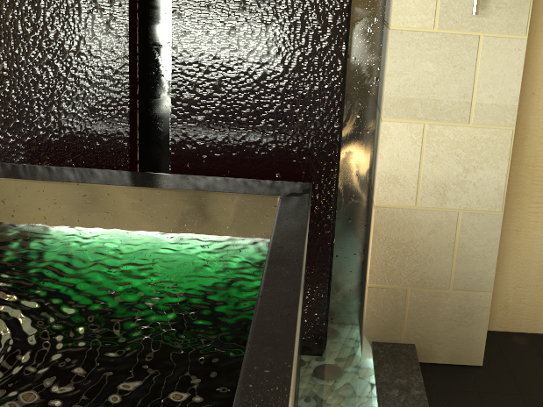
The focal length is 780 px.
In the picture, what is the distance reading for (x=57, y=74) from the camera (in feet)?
8.89

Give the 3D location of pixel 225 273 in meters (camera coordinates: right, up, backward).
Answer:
(-0.12, -0.18, -2.02)

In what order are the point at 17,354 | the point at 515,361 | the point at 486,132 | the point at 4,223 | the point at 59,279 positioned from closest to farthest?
1. the point at 17,354
2. the point at 59,279
3. the point at 4,223
4. the point at 486,132
5. the point at 515,361

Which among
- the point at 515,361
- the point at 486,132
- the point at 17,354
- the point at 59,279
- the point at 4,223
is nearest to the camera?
the point at 17,354

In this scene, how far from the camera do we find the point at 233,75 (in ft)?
8.74

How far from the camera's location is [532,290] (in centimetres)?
313

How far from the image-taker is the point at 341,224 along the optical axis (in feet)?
10.1

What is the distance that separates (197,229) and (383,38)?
3.50ft

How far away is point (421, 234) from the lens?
9.05 ft

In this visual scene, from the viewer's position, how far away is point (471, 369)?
2.87 metres

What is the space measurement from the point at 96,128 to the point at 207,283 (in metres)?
1.02

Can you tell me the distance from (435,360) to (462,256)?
0.43 meters

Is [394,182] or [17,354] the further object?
[394,182]

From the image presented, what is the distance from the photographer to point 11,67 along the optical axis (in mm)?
2712

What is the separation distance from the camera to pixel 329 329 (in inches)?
123

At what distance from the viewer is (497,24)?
8.30 ft

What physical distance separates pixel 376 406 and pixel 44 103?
5.02 feet

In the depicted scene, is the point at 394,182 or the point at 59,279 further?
the point at 394,182

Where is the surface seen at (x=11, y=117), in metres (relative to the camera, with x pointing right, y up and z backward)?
(-0.89, 0.29, -2.76)

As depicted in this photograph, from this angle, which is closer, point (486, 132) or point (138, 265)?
point (138, 265)

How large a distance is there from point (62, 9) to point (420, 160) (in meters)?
1.30

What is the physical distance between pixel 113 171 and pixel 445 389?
4.49ft

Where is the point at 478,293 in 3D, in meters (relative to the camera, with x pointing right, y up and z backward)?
(0.76, -0.33, -2.81)
